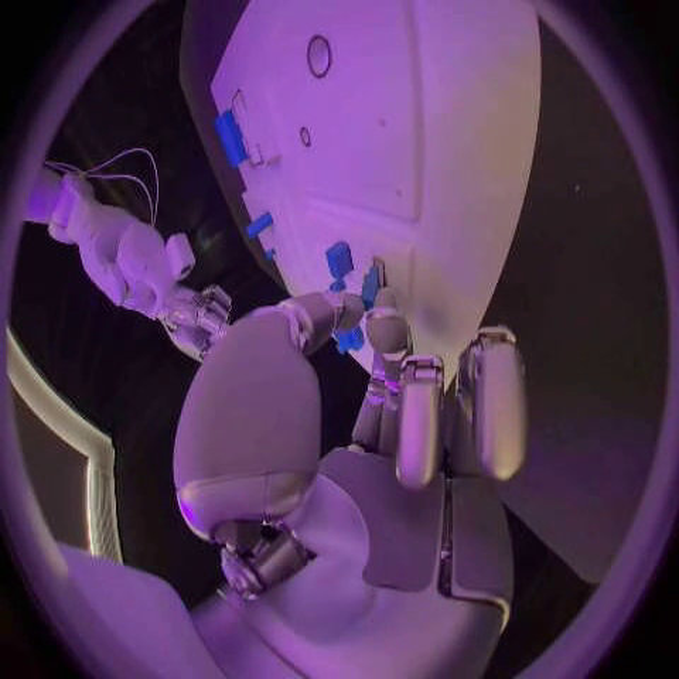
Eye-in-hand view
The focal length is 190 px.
How far from the camera would you say the point at x=426, y=258 is?
A: 1.1 inches
B: 4.2 inches
C: 2.1 inches
D: 8.2 inches
Answer: B
What's the range from the camera to the point at x=333, y=125?
A: 2.0 inches
B: 1.1 inches
C: 3.6 inches
Answer: C
How far does the camera sit from the point at x=272, y=187?
A: 8.1 inches
B: 14.8 inches
C: 27.2 inches
Answer: A
Estimate the distance from the camera to the point at x=439, y=229.
A: 3.5 inches
B: 9.4 inches
C: 5.7 inches
D: 2.1 inches
Answer: A
Any idea how far the point at x=272, y=187 is from the point at x=235, y=146?
A: 2.8 inches
B: 5.3 inches
Answer: A
